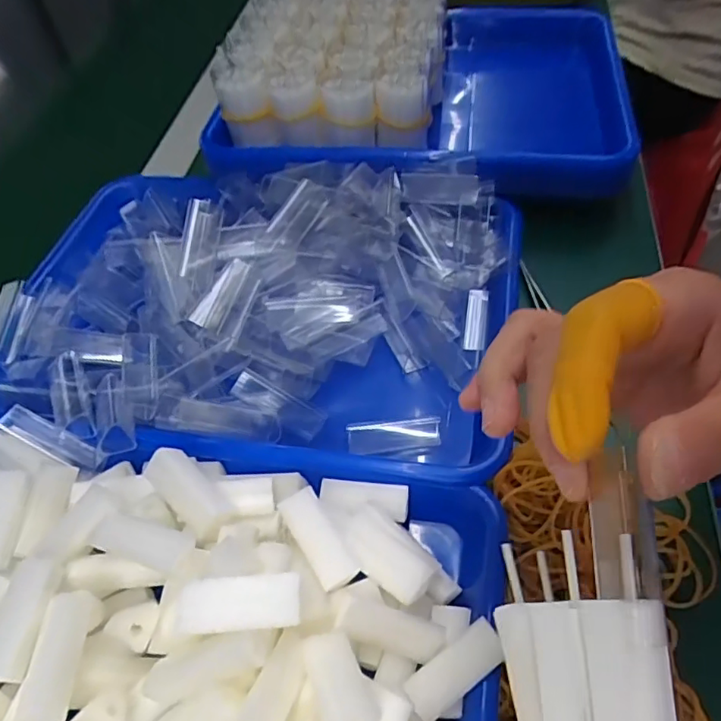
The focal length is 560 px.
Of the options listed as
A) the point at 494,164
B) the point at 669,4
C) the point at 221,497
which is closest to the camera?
the point at 221,497

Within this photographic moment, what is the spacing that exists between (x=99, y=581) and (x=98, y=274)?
0.726ft

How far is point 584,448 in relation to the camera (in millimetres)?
150

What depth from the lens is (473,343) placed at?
382mm

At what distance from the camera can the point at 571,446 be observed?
0.496ft

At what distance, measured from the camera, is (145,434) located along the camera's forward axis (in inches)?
12.33

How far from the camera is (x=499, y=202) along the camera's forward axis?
421 millimetres

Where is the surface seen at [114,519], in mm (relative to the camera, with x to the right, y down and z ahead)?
(-108, 71, 248)

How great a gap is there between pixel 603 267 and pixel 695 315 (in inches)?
11.93

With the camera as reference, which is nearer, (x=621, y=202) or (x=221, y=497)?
(x=221, y=497)

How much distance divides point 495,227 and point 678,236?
0.868 m

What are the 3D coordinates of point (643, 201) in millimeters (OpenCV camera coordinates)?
(210, -116, 419)

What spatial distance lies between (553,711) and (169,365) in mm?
291

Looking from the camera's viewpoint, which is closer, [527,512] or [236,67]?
[527,512]

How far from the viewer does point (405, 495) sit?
0.280 metres

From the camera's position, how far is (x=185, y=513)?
0.857 ft

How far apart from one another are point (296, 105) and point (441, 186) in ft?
0.416

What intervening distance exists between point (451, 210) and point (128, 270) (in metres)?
0.229

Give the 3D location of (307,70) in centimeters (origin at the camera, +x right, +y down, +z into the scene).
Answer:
(-3.9, -21.6, 45.1)

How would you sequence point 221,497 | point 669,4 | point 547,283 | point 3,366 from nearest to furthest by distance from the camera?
point 221,497 → point 3,366 → point 547,283 → point 669,4

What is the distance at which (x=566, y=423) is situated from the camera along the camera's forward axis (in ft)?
0.500

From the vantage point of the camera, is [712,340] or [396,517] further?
[396,517]

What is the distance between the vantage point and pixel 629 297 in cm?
16.5
